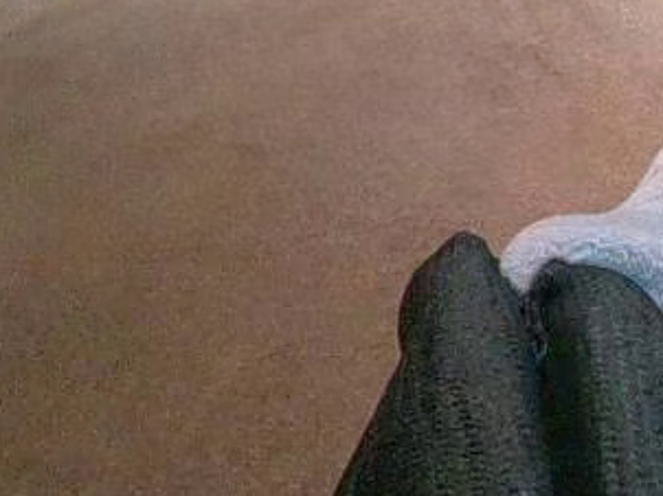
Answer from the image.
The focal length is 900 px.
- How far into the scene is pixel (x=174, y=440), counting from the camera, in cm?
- 23.8 centimeters
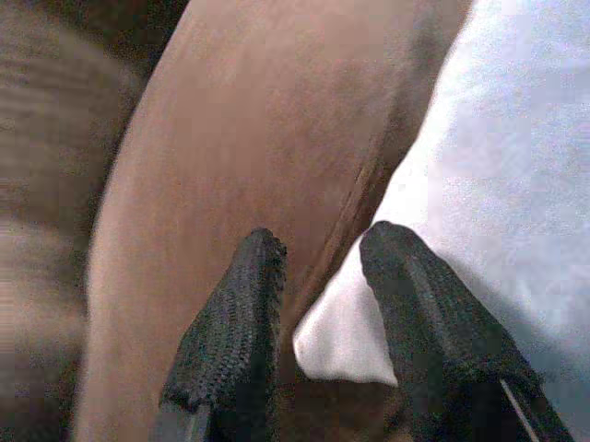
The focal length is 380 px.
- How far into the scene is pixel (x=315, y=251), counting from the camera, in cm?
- 17.9 centimeters
